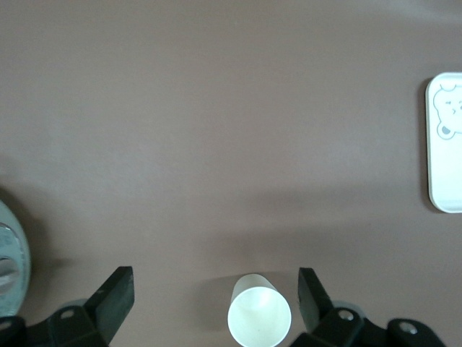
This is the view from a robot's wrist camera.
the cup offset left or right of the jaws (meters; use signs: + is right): 0.040
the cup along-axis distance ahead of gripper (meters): 0.227
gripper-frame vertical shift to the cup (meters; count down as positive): 0.139
